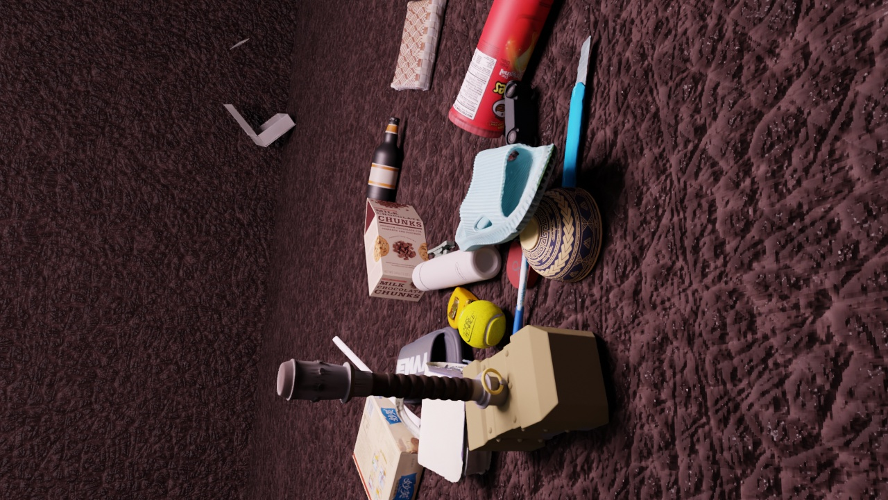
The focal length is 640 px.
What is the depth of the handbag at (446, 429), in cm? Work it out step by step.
Edges: (424, 361), (458, 481)
True size parallel to the image plane ≈ 17.8 cm
Apparent size = √((458 − 424)² + (481 − 361)²) = 125 px
Depth = focal length × true size ÷ apparent size = 640 × 17.8 ÷ 125 = 91.1 cm
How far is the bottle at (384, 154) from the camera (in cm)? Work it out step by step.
Edges: (394, 117), (380, 200)
True size parallel to the image plane ≈ 18.2 cm
Apparent size = √((394 − 380)² + (200 − 117)²) = 84 px
Depth = focal length × true size ÷ apparent size = 640 × 18.2 ÷ 84 = 138.7 cm
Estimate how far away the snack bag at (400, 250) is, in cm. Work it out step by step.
Edges: (398, 202), (393, 299)
True size parallel to the image plane ≈ 18.1 cm
Apparent size = √((398 − 393)² + (299 − 202)²) = 97 px
Depth = focal length × true size ÷ apparent size = 640 × 18.1 ÷ 97 = 119.4 cm
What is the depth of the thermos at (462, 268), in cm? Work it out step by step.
Edges: (411, 278), (501, 259)
True size parallel to the image plane ≈ 14.4 cm
Apparent size = √((501 − 411)² + (278 − 259)²) = 92 px
Depth = focal length × true size ÷ apparent size = 640 × 14.4 ÷ 92 = 100.2 cm
